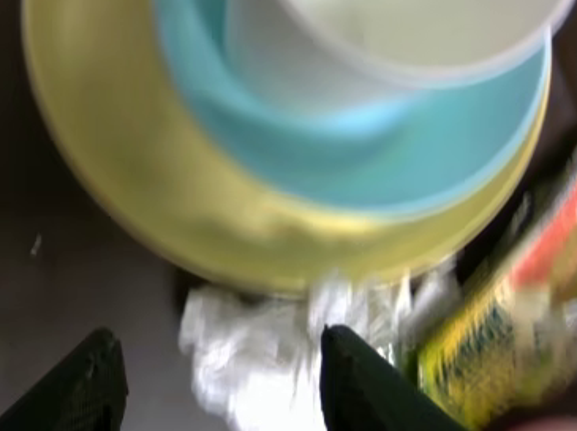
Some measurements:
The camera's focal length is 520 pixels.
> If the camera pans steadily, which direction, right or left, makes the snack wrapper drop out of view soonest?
left
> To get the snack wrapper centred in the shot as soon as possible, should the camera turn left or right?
right
